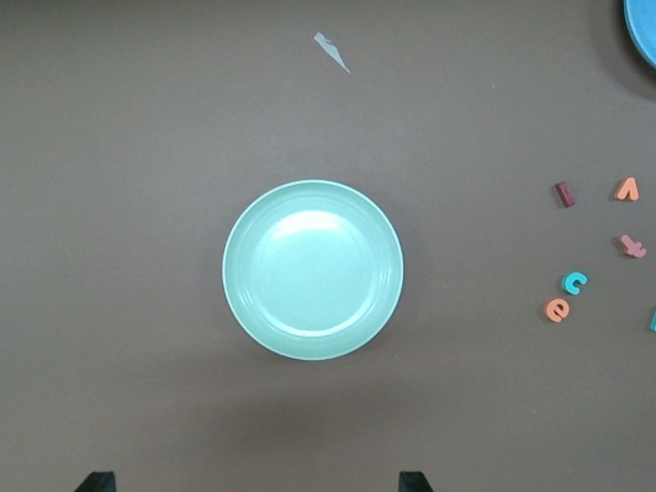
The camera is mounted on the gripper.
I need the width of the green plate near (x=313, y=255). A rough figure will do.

20 centimeters

